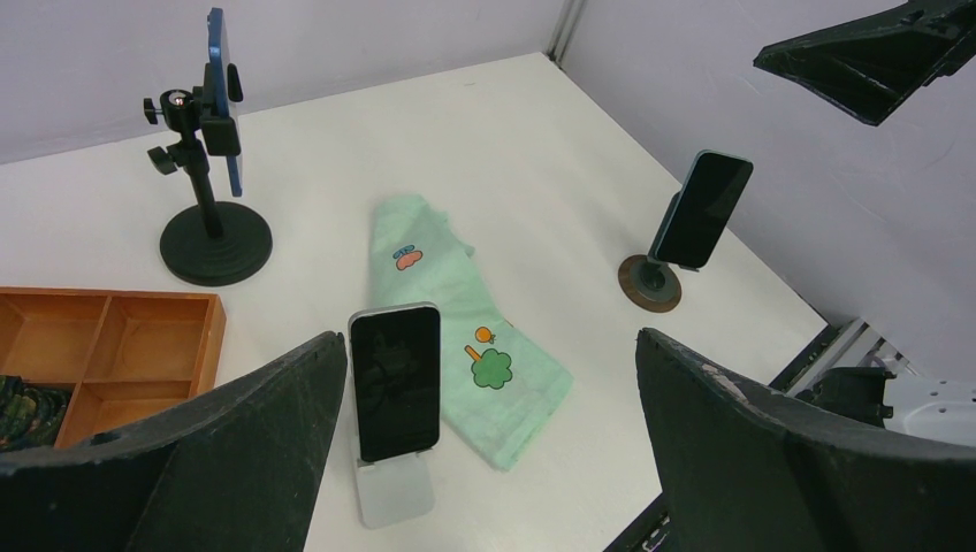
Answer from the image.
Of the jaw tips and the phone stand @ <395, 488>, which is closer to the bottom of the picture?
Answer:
the phone stand @ <395, 488>
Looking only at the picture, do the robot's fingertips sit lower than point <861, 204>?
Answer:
yes
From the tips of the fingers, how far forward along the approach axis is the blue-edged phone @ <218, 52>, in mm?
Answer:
273 mm
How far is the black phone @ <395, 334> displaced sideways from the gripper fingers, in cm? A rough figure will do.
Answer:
left: 7 cm
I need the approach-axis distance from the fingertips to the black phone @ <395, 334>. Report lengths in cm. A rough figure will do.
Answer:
13 cm
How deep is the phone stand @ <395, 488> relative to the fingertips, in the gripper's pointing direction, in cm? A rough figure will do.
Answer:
6 cm
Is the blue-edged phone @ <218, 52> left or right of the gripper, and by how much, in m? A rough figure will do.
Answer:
left: 0.20 m
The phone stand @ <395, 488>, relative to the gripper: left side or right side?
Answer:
left
